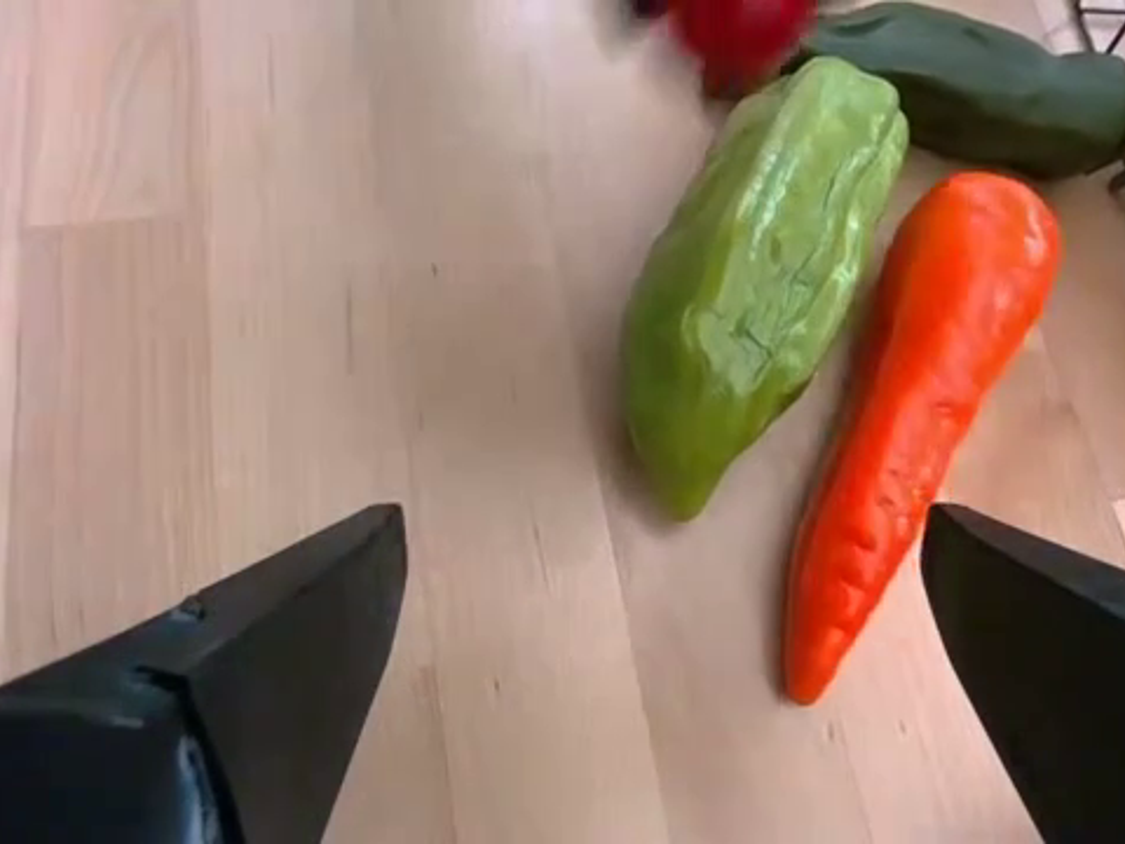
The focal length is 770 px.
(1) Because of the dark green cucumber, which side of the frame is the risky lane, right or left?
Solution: Right
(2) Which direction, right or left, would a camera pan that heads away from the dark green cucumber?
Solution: Left
